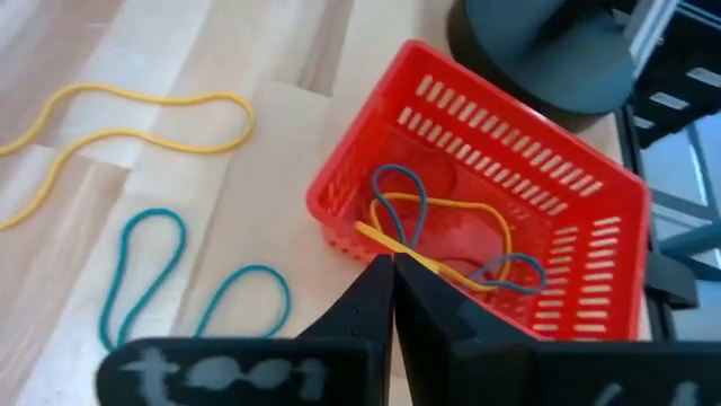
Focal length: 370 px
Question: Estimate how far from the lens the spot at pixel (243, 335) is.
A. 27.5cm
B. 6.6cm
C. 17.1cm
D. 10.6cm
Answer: C. 17.1cm

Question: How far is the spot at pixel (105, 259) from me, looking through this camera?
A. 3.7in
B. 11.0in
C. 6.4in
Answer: C. 6.4in

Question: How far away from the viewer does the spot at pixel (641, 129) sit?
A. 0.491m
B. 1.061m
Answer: A. 0.491m

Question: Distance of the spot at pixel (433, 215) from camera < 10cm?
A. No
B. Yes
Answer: A. No

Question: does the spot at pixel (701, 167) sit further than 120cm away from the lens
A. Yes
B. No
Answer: A. Yes

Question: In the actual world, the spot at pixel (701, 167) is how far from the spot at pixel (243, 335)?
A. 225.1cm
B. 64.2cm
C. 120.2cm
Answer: A. 225.1cm

